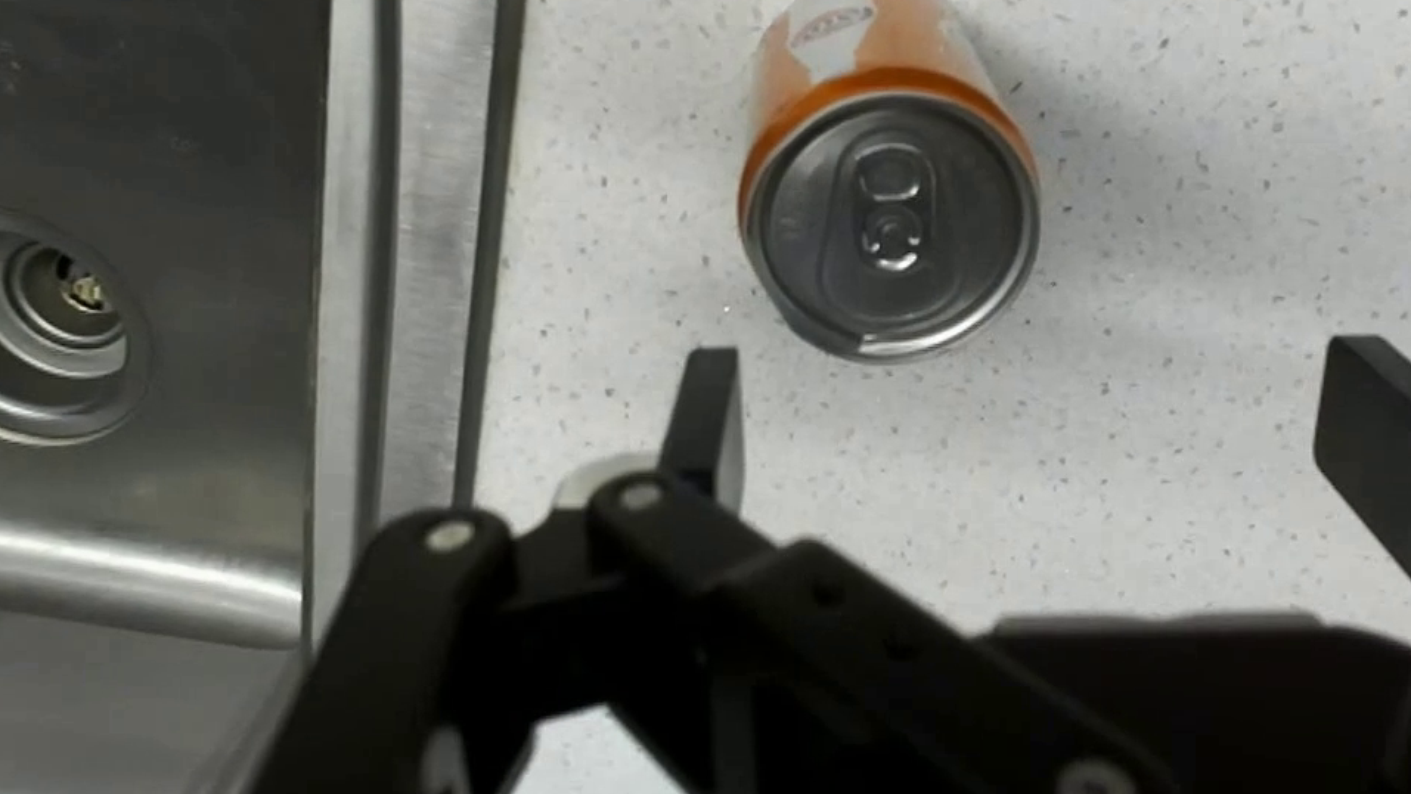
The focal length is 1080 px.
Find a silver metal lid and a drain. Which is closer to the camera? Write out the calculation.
Silver metal lid: at (893, 226), depth ≈ 19.5 cm
Drain: at (14, 326), depth ≈ 50.4 cm
Compare the depths: 19.5 < 50.4
Closer to the camera: silver metal lid
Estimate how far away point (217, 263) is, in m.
0.46
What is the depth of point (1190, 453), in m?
0.34
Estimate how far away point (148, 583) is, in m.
0.49
